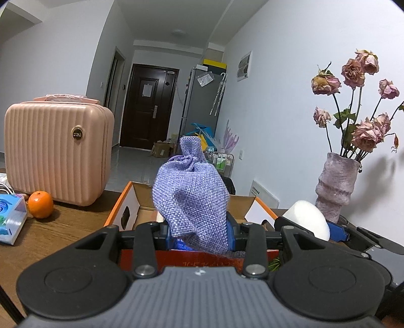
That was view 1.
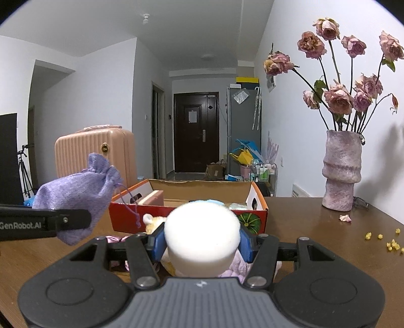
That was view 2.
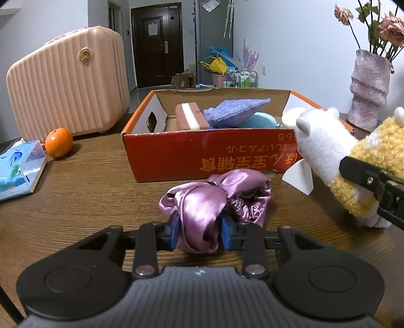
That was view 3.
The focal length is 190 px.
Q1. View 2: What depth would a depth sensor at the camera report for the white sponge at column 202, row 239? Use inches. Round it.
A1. 4in.

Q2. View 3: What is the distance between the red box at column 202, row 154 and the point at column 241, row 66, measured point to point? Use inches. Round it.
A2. 96in.

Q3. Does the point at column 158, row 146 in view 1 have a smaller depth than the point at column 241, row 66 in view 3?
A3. No.

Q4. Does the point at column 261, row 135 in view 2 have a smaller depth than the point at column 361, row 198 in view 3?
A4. No.

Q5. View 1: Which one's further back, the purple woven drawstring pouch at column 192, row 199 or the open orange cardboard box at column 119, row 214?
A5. The open orange cardboard box.

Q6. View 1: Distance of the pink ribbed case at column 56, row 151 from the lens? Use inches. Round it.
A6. 13in.

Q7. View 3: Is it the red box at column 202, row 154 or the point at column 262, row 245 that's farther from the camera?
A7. The red box at column 202, row 154.

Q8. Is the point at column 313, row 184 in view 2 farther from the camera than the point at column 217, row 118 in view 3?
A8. Yes.

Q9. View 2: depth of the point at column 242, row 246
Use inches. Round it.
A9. 5in.

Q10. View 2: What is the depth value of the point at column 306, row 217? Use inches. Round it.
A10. 18in.

